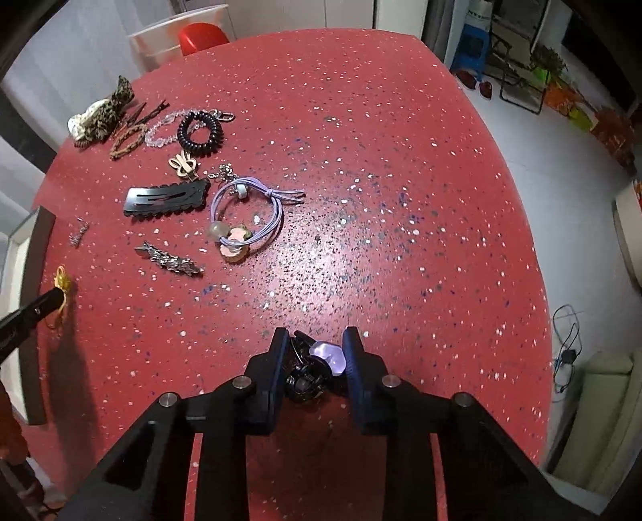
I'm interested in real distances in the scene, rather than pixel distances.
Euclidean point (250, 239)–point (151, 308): 8.8 centimetres
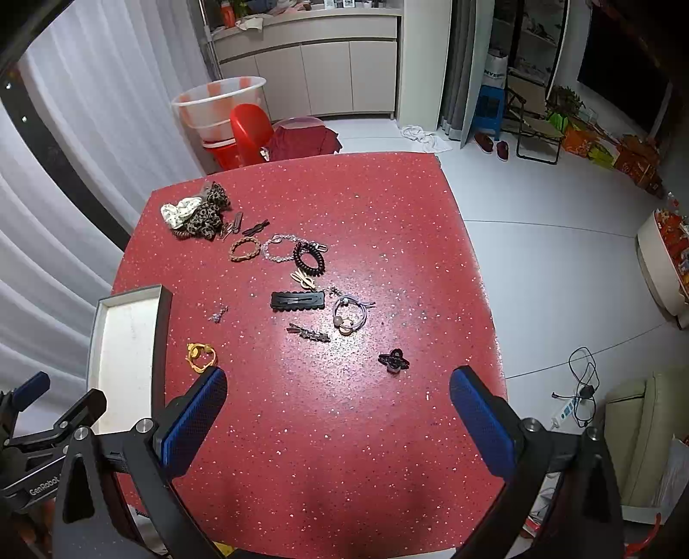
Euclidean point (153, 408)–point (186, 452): 34.9 centimetres
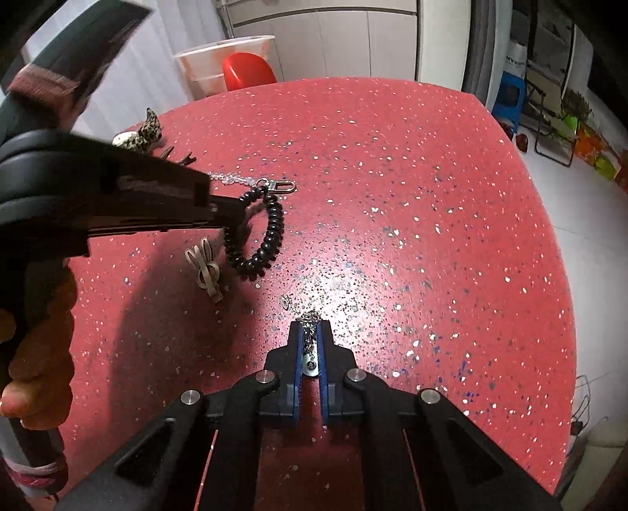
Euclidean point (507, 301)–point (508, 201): 9.5 centimetres
